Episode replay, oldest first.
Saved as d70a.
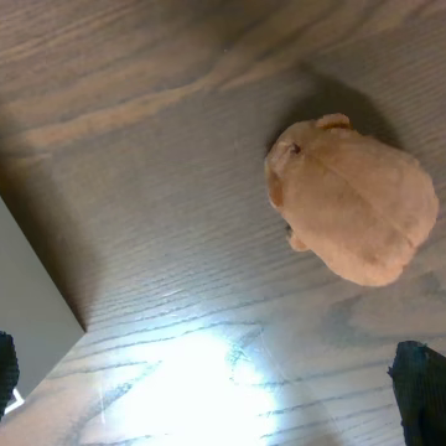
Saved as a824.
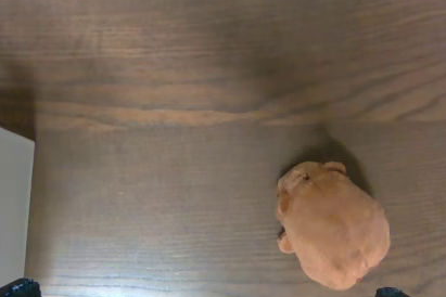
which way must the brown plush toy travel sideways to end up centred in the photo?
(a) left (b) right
(a)
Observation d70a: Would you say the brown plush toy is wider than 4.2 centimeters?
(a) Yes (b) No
(a)
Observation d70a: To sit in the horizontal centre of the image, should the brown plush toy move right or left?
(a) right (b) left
(b)
